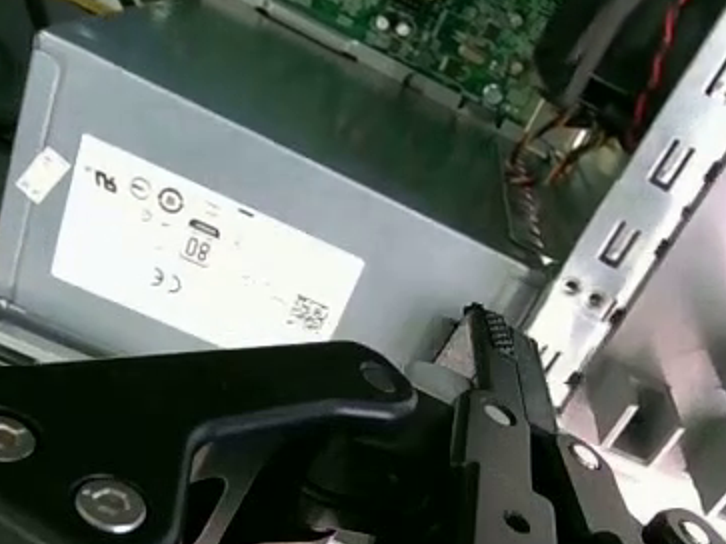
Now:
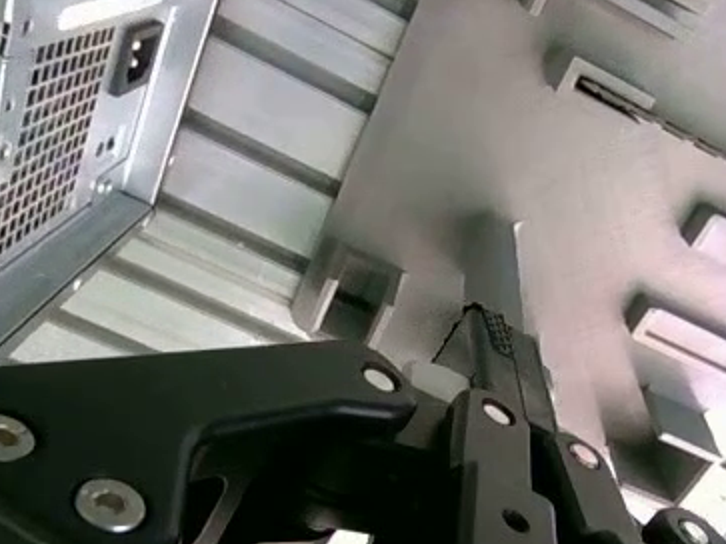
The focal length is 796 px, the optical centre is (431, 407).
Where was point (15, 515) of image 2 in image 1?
on the gripper
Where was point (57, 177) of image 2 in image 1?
hidden
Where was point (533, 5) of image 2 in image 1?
out of view
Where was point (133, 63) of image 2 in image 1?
hidden
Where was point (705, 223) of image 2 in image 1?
out of view
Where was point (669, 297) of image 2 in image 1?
out of view
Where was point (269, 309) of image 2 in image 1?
hidden
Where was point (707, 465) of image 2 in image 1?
out of view
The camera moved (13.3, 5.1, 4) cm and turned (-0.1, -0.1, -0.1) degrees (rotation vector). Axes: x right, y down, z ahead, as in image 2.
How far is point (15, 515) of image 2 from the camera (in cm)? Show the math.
Same point in image 1: it moves with the camera, so can't triangulate
Estimated depth ~ 6.9 cm
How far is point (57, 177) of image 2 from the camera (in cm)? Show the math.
Same point in image 1: hidden, so can't triangulate
Estimated depth ~ 26.4 cm
